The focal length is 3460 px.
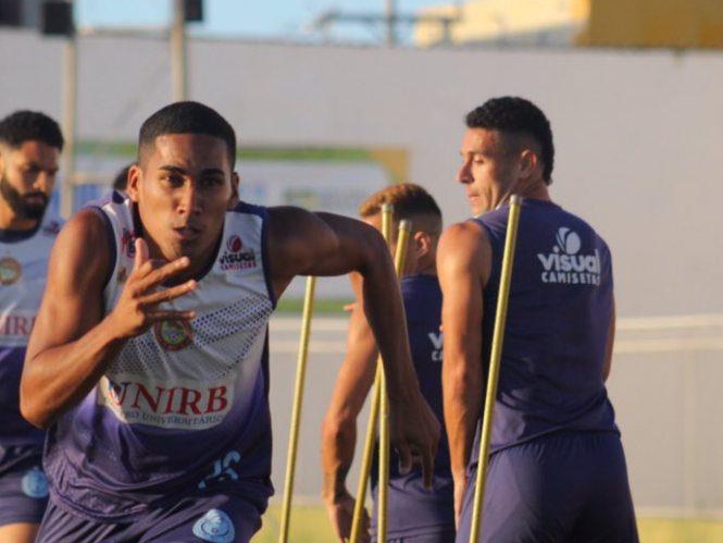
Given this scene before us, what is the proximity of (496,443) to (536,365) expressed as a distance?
28 cm

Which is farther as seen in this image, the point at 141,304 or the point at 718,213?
the point at 718,213

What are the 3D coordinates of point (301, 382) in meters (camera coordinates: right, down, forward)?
(-0.21, 0.39, 12.23)

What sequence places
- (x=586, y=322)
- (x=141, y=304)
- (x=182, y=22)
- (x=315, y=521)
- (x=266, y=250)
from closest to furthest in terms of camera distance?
(x=141, y=304) → (x=266, y=250) → (x=586, y=322) → (x=315, y=521) → (x=182, y=22)

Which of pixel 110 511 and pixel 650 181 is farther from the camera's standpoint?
pixel 650 181

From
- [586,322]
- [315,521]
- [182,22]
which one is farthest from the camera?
[182,22]

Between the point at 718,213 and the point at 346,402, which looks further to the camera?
the point at 718,213

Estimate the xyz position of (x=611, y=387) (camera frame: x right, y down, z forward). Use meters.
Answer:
(2.43, 1.13, 33.67)

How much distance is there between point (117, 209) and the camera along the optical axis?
9051 mm

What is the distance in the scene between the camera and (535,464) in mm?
10793

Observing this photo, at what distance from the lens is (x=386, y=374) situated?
9.99 meters

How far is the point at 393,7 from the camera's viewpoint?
222 feet

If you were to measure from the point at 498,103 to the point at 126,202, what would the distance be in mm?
2764

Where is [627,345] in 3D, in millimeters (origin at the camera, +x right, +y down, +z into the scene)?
(2476, 687, 32172)

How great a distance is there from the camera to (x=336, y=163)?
37467 millimetres

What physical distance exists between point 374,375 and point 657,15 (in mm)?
34228

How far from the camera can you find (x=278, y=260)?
9.41 metres

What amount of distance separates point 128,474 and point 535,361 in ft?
6.39

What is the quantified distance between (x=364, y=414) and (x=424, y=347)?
20194mm

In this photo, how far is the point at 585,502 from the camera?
35.3ft

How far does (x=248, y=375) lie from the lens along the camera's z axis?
31.3ft

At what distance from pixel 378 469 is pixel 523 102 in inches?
66.1

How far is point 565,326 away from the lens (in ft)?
36.2
